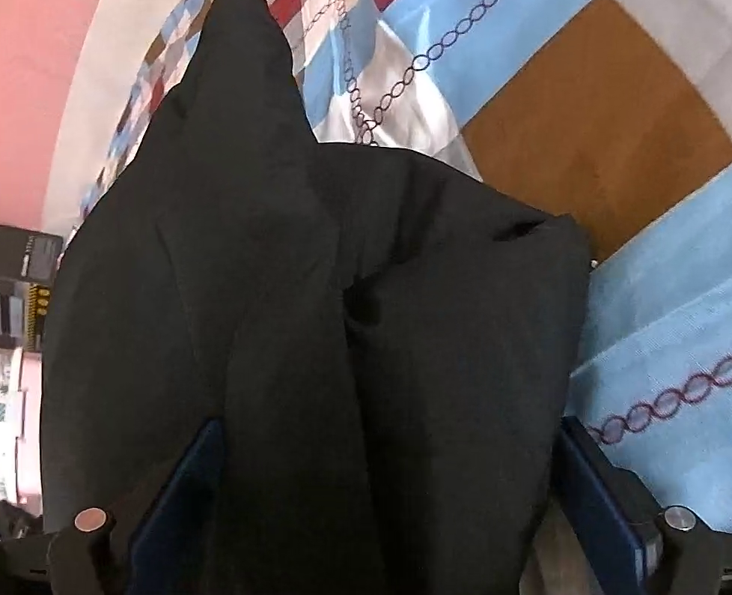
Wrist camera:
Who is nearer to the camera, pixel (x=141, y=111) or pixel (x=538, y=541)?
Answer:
pixel (x=538, y=541)
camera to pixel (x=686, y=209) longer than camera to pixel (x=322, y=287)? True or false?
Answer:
false
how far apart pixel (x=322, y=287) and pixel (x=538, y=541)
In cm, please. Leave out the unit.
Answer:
8.7
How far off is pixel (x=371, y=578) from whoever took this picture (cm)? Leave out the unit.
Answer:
8.9
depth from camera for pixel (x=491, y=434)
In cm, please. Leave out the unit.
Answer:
9.2
